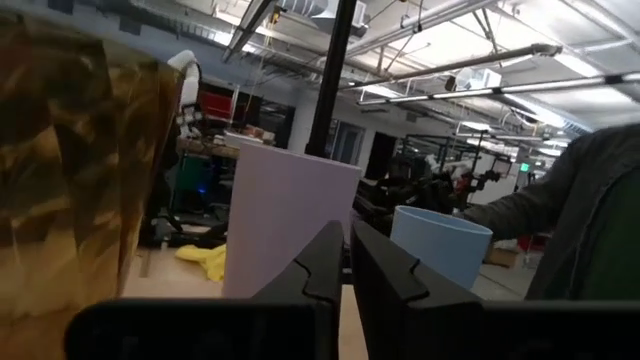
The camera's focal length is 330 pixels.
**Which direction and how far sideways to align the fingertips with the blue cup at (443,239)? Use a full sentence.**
In the left-right direction, the blue cup at (443,239) is displaced from the claw by 82 millimetres right.

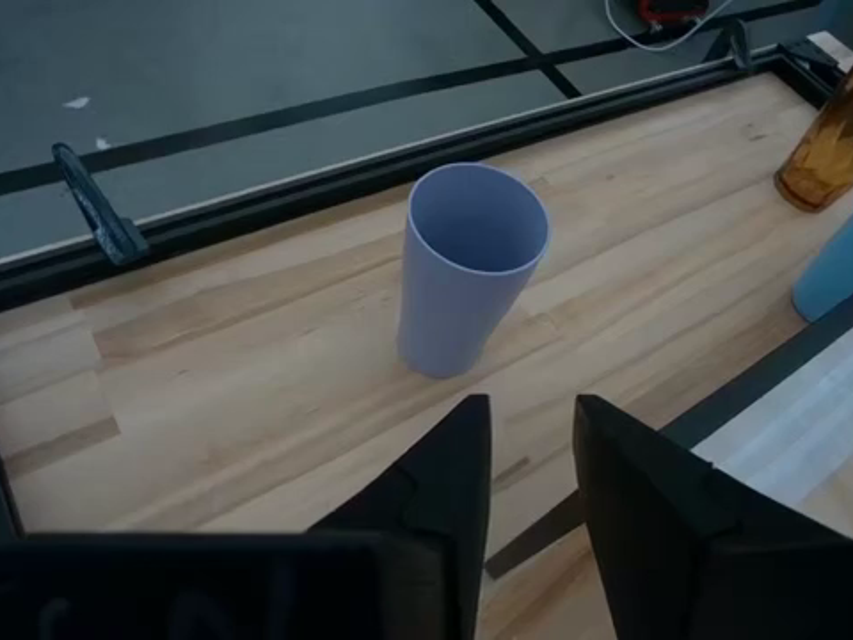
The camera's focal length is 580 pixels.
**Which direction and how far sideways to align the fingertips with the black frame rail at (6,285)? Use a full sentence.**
In the left-right direction, the black frame rail at (6,285) is displaced from the claw by 298 millimetres left.

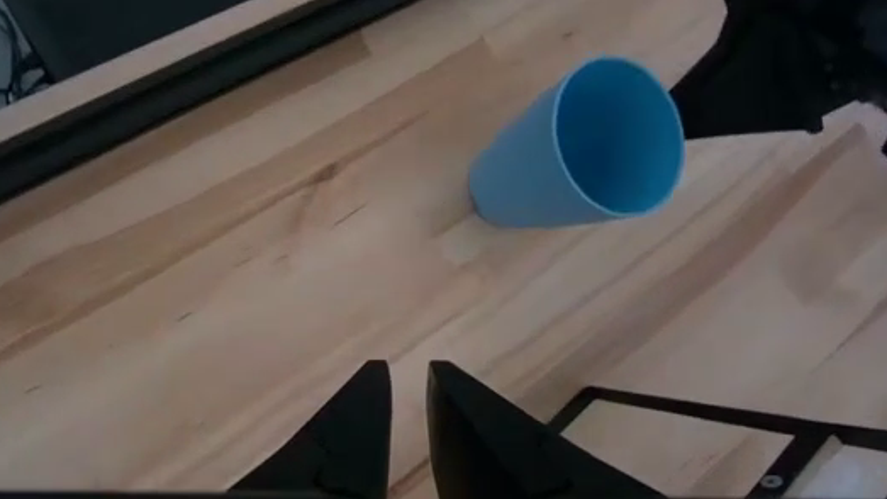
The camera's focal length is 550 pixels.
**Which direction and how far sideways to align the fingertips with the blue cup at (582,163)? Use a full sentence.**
In the left-right direction, the blue cup at (582,163) is displaced from the claw by 115 millimetres right.

